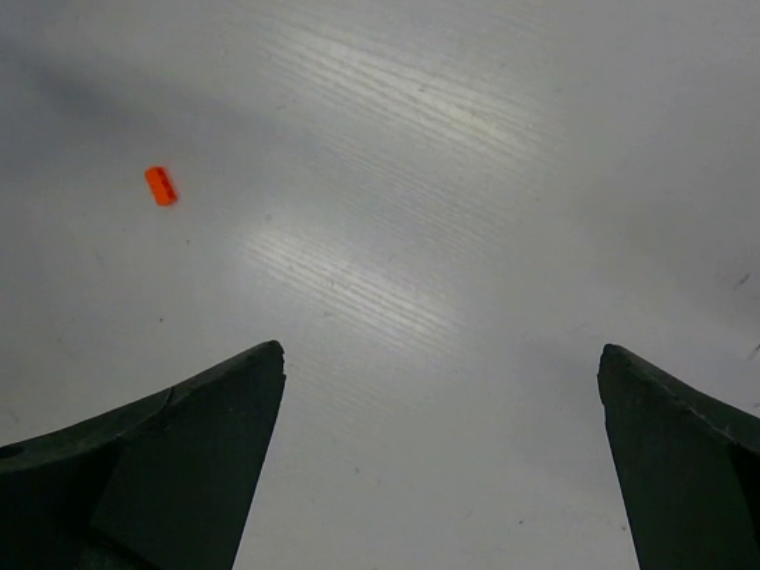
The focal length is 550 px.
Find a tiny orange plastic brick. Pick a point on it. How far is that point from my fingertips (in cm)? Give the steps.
Where the fingertips would meet: at (438, 356), depth ≈ 14.9 cm
Tiny orange plastic brick: at (164, 193), depth ≈ 35.1 cm
Forward = object depth - fingertip depth = 35.1 - 14.9 = 20.2 cm
Right of the fingertips ≈ -18.3 cm
Down from the fingertips ≈ -7.9 cm
Distance = √(forward² + right² + down²) = √(20.2² + (-18.3)² + (-7.9)²) = 28.4 cm
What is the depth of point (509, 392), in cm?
31.5
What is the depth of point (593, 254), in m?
0.292
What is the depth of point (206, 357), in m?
0.368
